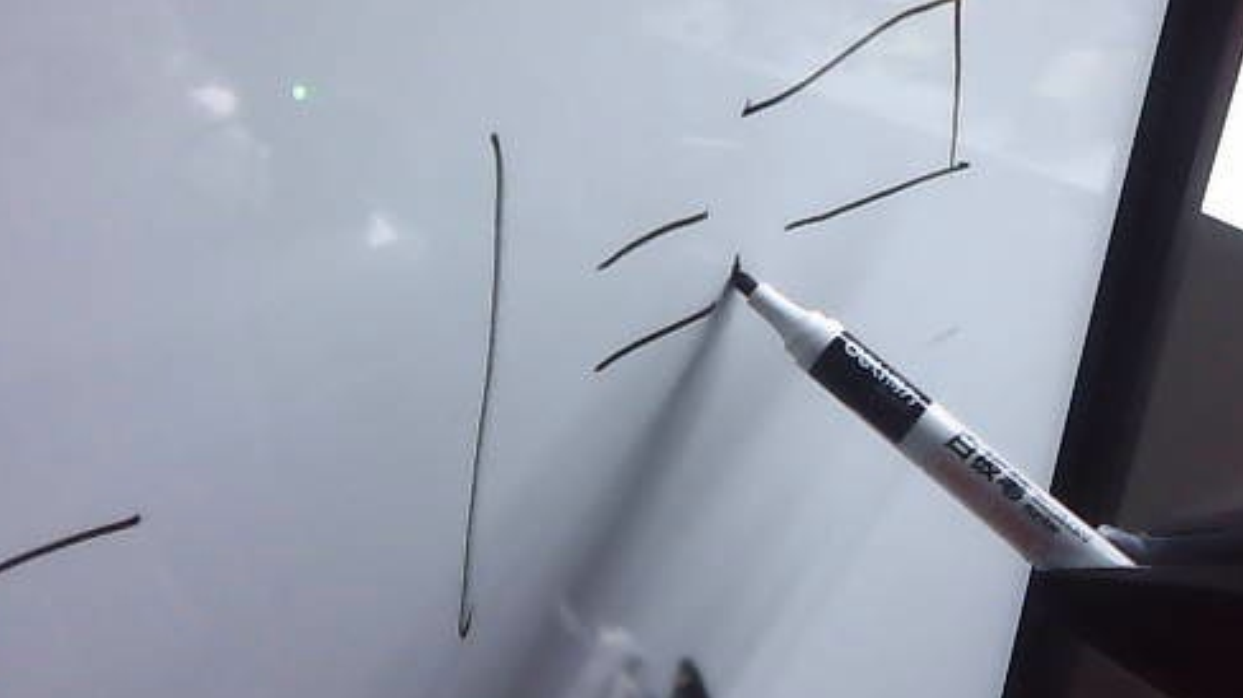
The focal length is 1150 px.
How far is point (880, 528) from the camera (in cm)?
40.6
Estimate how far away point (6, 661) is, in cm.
20.4
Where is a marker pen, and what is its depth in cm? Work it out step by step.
Position in the image: (1017, 508)
Endpoints: (734, 280), (1088, 567)
Size in the image = √((1088 - 734)² + (567 - 280)²) = 456 px
True size ≈ 11.0 cm
Distance from the camera = focal length × true size / size in the image = 1150 × 11.0 / 456 = 27.7 cm
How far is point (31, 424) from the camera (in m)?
0.19
